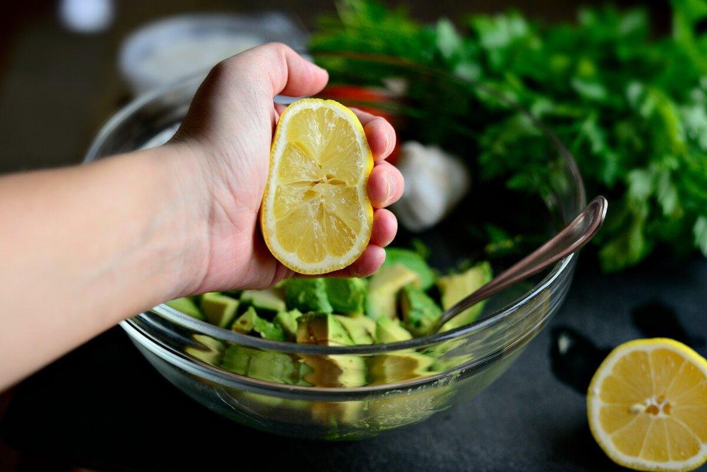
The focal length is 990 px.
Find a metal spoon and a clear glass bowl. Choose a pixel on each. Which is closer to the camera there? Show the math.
Metal spoon: pixel (538, 256), depth ~ 46.3 cm
Clear glass bowl: pixel (354, 371), depth ~ 41.8 cm
Depths: 41.8 < 46.3
Closer: clear glass bowl
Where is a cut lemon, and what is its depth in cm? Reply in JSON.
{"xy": [318, 188], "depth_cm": 45.8}
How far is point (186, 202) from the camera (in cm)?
41.6
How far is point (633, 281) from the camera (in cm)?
58.7
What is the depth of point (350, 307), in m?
0.49
